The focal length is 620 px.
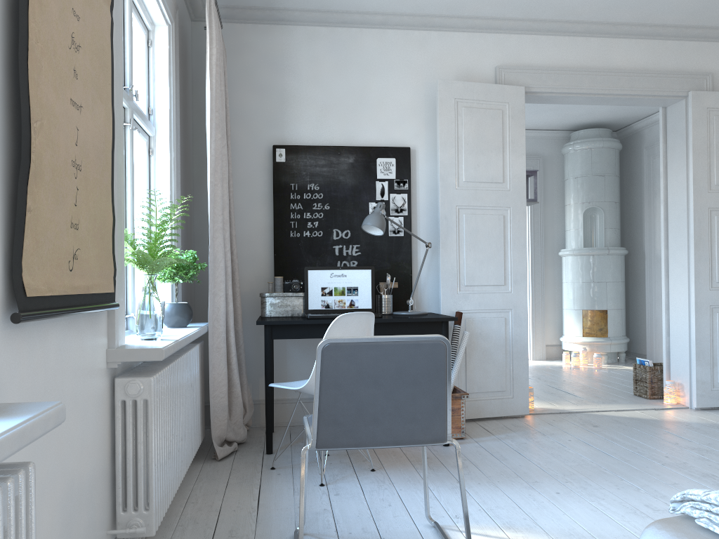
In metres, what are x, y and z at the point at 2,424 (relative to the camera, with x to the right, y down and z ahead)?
(-0.54, 0.22, 0.95)

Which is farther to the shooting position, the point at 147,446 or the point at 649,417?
the point at 649,417

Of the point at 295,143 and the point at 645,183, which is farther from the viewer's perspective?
the point at 645,183

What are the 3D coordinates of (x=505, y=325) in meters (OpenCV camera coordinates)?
(1.02, 0.32, 4.37)

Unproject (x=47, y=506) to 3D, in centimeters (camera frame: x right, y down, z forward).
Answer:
(-77, 56, 154)

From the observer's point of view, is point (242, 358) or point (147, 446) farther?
point (242, 358)

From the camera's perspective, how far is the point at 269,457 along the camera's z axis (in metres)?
3.46

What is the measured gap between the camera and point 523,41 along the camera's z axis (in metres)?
4.50

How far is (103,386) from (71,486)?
389 millimetres

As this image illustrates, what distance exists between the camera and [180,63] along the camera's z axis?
3734 mm

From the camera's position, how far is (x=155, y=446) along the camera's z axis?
2.16 metres

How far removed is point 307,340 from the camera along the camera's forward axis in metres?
4.29

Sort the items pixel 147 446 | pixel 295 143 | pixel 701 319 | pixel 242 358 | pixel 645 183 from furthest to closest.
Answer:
1. pixel 645 183
2. pixel 701 319
3. pixel 295 143
4. pixel 242 358
5. pixel 147 446

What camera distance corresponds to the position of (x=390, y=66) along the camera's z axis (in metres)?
4.37

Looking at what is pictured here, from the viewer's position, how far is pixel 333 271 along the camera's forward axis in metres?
3.93

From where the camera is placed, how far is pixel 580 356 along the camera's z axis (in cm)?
707

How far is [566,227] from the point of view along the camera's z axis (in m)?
7.48

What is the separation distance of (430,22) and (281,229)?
178 cm

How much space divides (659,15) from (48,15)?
13.9 feet

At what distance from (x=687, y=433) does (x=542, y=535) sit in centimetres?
205

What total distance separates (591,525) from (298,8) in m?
3.55

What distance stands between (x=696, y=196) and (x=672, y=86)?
2.72ft

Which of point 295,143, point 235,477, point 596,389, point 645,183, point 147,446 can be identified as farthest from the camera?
point 645,183
